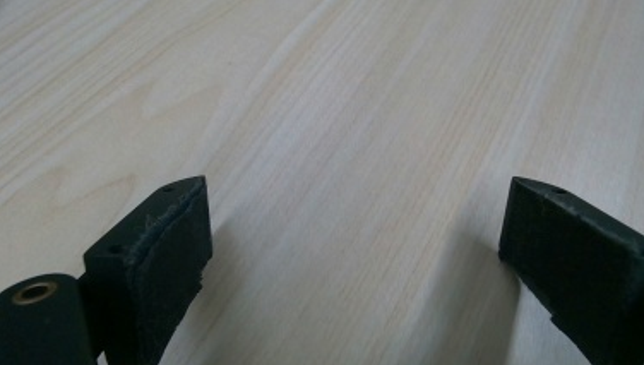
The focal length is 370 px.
Between the surface at <206, 340> and the surface at <629, 329>, what's closest to the camera? It's the surface at <629, 329>.
Between the surface at <161, 203> and the surface at <24, 196>, what's closest to the camera? It's the surface at <161, 203>.
Between the surface at <237, 213> and the surface at <281, 4>, what's closest to the camera? It's the surface at <237, 213>.
